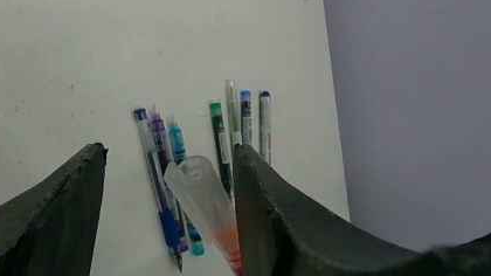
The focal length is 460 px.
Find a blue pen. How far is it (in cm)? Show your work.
Pixel: (139, 114)
Opposite edges: (139, 108), (180, 270)
Size in pixels = sqrt((180 - 139)^2 + (270 - 108)^2) = 167 px
Physical size ≈ 13.9 cm
Depth = focal length * physical size / size in pixels = 460 * 13.9 / 167 = 38.3 cm
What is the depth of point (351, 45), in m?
0.792
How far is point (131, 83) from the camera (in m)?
0.353
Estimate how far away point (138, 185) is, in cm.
34.6
